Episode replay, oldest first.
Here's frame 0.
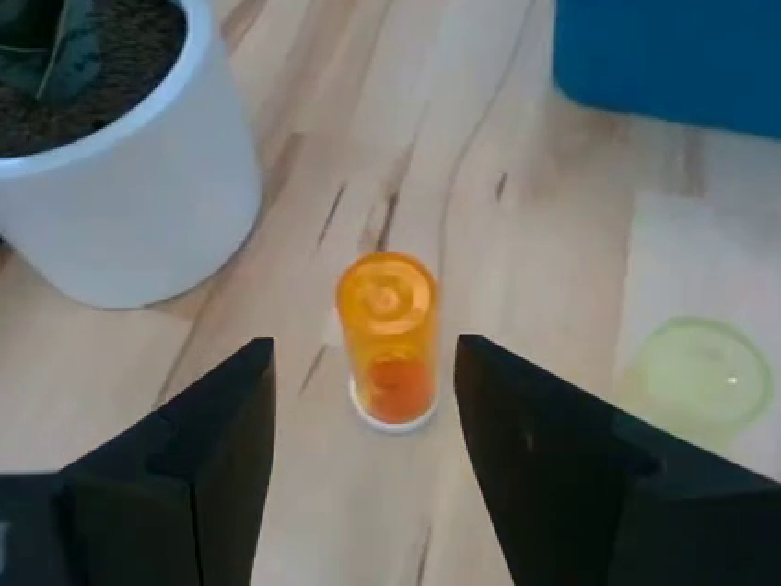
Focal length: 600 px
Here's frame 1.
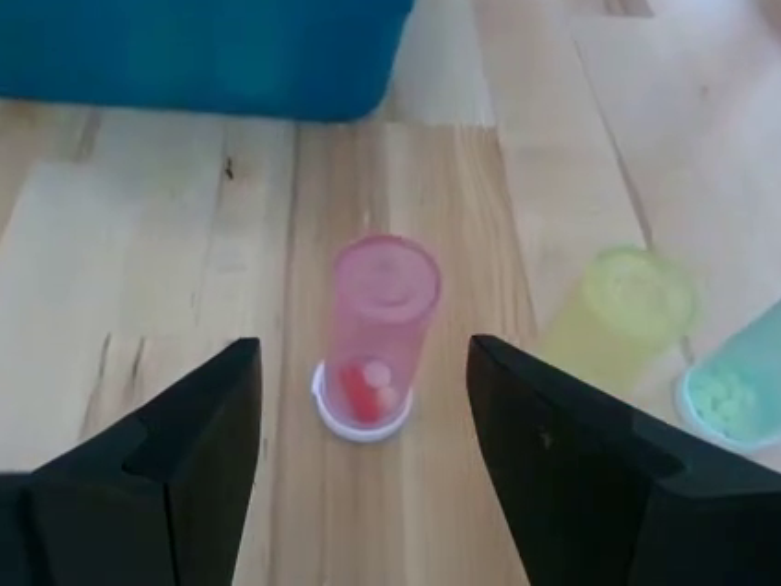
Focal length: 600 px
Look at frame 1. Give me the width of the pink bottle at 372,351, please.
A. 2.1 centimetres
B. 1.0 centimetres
A.
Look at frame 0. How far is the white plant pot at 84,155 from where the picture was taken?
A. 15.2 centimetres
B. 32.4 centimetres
A.
